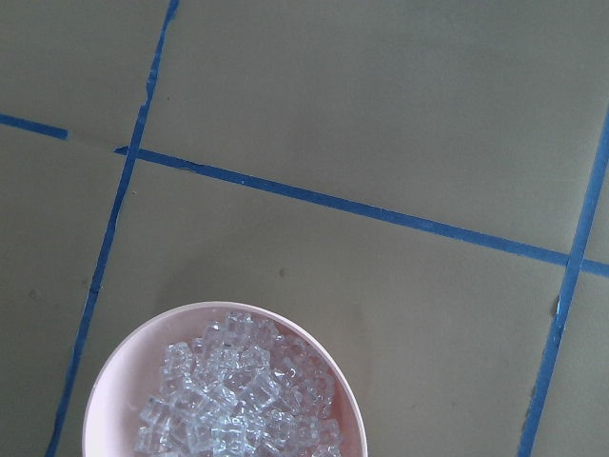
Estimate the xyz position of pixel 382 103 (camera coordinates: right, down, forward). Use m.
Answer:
(0.068, -0.110, 0.390)

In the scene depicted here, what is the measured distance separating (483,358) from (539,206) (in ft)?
0.445

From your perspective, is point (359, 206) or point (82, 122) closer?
point (359, 206)

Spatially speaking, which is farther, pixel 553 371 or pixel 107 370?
pixel 553 371

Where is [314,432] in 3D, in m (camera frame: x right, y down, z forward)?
(0.007, 0.160, 0.343)

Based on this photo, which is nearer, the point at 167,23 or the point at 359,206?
the point at 359,206

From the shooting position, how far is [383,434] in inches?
14.84

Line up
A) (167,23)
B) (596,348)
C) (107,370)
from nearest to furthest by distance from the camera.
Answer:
(107,370)
(596,348)
(167,23)

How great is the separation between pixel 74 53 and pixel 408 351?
1.402ft

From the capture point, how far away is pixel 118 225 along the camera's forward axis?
16.57 inches

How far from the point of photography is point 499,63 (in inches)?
14.86

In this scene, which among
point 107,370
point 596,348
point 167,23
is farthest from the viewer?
point 167,23

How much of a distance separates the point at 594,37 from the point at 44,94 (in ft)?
1.673

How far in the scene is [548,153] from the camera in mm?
368

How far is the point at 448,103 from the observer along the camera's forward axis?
38.2cm

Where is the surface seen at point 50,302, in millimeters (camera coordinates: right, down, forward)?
(-248, 73, 427)

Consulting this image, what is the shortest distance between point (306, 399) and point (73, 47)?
1.318 ft

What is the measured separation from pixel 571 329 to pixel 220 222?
0.313 meters

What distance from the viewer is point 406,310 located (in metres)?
0.379

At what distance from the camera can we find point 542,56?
1.222 ft

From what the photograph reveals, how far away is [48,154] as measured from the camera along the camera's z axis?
0.435 meters

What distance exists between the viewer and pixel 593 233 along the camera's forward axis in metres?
0.361

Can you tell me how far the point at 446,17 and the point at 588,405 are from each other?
346 mm
